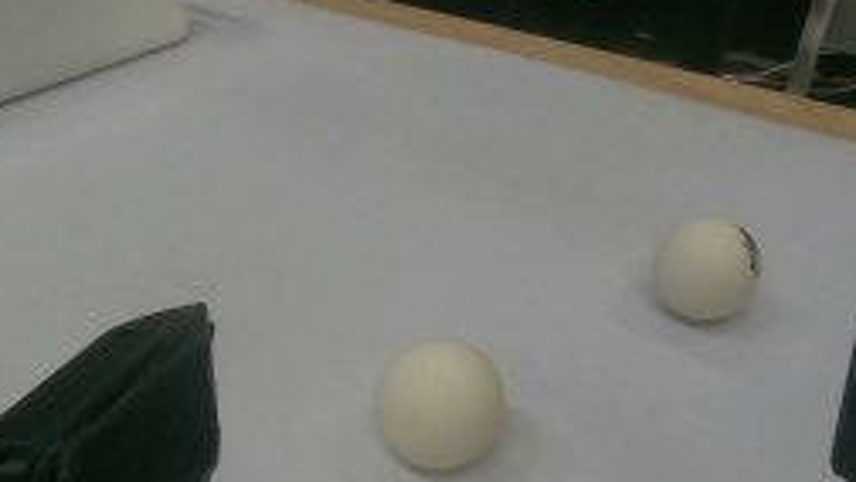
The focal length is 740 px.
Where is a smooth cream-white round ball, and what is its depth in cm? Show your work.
Location: (439, 388)
Edges: (377, 417), (500, 393)
Size in pixels = √((500 − 377)² + (417 − 393)²) = 125 px
Physical size ≈ 3.8 cm
Depth = focal length × physical size / size in pixels = 740 × 3.8 / 125 = 22.5 cm
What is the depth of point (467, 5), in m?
1.656
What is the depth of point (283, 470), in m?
0.233
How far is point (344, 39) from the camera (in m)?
0.535
